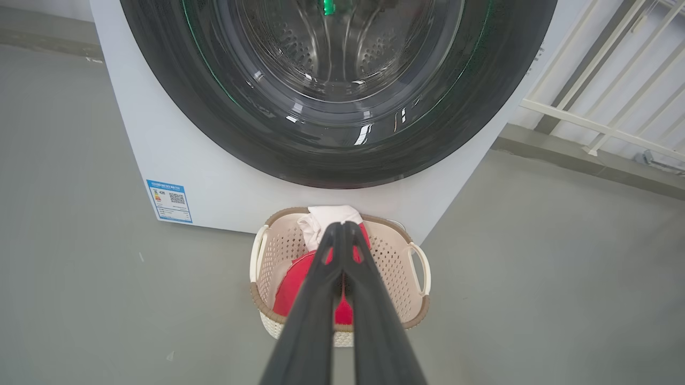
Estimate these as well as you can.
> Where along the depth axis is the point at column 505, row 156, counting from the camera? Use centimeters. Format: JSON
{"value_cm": 126.5}
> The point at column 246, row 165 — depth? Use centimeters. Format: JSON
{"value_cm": 46.0}
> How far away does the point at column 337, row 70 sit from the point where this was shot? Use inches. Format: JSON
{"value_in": 15.6}
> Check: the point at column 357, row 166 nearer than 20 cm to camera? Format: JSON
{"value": false}
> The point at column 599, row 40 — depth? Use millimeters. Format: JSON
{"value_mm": 1146}
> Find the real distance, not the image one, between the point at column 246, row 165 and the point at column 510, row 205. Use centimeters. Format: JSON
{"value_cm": 94.7}
